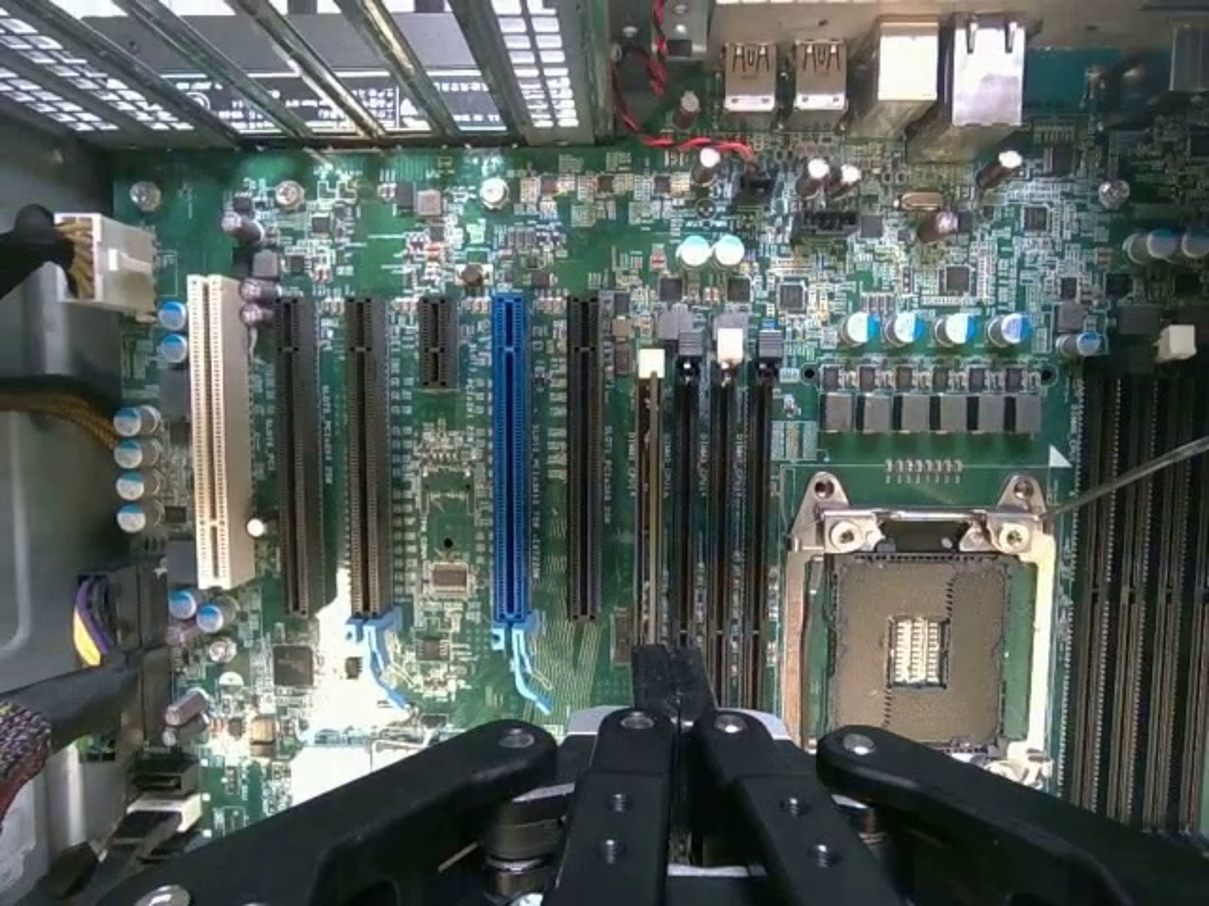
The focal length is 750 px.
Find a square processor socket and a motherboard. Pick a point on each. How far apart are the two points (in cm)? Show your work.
Square processor socket: at (920, 621), depth ≈ 21.0 cm
Motherboard: at (493, 419), depth ≈ 20.6 cm
Difference in the image plane ≈ 13.3 cm
Depth difference = 21.0 − 20.6 = 0.4 cm
Total distance = √(difference in the image plane² + depth difference²) = √(13.3² + 0.4²) = 13.3 cm
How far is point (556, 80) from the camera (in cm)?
16.4
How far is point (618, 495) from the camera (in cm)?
21.1
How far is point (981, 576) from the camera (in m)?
0.209
